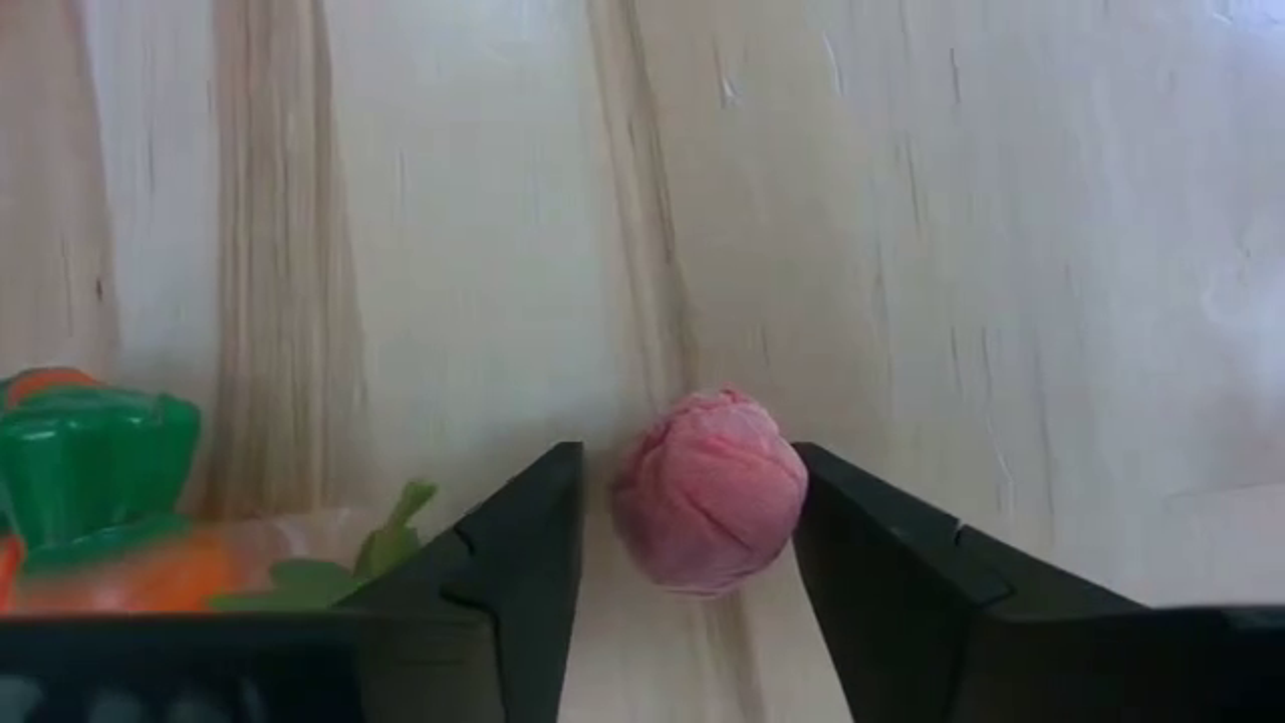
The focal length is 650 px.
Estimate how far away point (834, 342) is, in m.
0.110
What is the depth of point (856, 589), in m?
0.082
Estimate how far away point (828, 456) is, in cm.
9.9
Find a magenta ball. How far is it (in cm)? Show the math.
Location: (711, 485)
Opposite edges: (629, 548), (785, 441)
Size in the image = √((785 − 629)² + (548 − 441)²) = 189 px
Physical size ≈ 2.7 cm
Depth = focal length × physical size / size in the image = 650 × 2.7 / 189 = 9.3 cm
